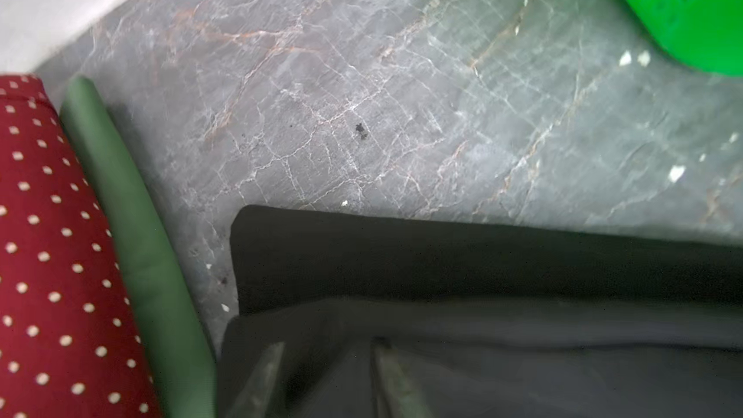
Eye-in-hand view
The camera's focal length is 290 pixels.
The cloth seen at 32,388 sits 10.8 centimetres from the gripper's fingertips.
